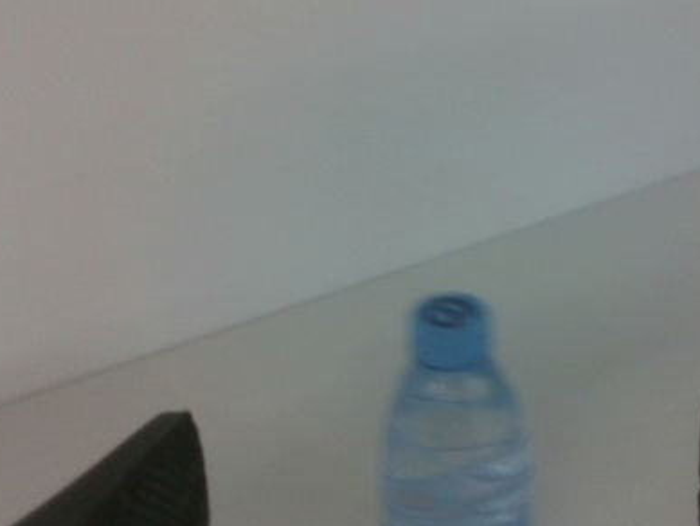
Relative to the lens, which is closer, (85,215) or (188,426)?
(188,426)

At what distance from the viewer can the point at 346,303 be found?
607mm

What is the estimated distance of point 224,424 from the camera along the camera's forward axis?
0.517m

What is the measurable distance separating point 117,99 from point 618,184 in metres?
0.403

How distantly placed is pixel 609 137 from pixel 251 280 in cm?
30.4

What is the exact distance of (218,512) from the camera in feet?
1.505

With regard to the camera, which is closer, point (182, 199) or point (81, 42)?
point (81, 42)

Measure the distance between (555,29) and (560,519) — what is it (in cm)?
33.8

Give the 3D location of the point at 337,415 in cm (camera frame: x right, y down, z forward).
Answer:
(-0.8, 9.4, 50.9)

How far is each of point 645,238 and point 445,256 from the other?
0.520 feet

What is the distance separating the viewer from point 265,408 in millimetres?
525

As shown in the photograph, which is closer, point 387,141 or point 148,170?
point 148,170

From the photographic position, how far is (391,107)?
55.5 centimetres

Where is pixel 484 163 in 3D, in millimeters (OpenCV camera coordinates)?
(102, -76, 608)

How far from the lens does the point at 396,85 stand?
1.799 ft

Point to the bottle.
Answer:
(456, 460)

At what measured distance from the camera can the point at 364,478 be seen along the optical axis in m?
0.465

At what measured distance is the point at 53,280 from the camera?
1.756ft
